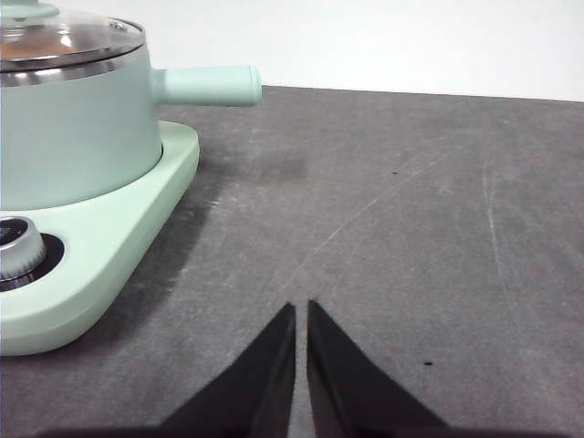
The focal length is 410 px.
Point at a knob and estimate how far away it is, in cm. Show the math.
Position in the image: (23, 251)
Opposite edges: (23, 217), (23, 275)
Size in pixels = 275 − 217 = 58 px
Actual size ≈ 3.2 cm
Distance from the camera = focal length × actual size ÷ size in pixels = 410 × 3.2 ÷ 58 = 22.6 cm
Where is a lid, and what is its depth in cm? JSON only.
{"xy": [41, 36], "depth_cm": 26.1}
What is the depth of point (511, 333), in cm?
26.8
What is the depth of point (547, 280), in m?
0.31
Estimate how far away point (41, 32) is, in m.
0.27
